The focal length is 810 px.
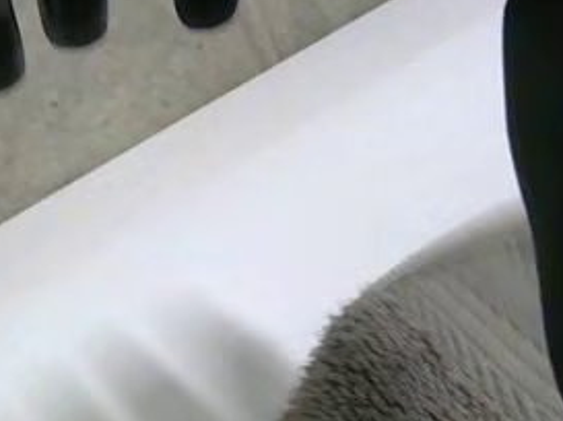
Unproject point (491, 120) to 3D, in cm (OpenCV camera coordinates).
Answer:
(8.1, -3.4, 32.7)

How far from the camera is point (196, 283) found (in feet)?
0.980

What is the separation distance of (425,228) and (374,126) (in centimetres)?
12.3

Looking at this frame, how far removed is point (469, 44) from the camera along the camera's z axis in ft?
1.431

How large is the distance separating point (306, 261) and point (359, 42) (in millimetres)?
306

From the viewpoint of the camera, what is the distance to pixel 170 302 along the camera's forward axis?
0.293m

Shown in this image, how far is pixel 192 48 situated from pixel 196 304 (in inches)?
12.85

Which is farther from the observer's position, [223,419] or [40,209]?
[40,209]

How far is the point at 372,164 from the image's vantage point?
0.336m

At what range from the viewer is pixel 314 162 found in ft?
1.208

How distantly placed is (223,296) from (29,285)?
14.1cm

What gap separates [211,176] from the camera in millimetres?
415

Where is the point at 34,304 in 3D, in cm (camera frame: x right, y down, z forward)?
(-11.0, 4.2, 35.1)

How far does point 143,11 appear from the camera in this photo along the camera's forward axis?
0.553 metres

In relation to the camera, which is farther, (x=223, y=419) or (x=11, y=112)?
(x=11, y=112)

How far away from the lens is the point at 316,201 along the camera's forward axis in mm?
325

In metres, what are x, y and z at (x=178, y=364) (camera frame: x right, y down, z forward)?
(-0.032, 0.048, 0.248)

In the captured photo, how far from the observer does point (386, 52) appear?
1.612ft

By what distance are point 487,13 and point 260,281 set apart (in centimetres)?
27.0

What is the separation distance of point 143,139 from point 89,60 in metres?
0.063
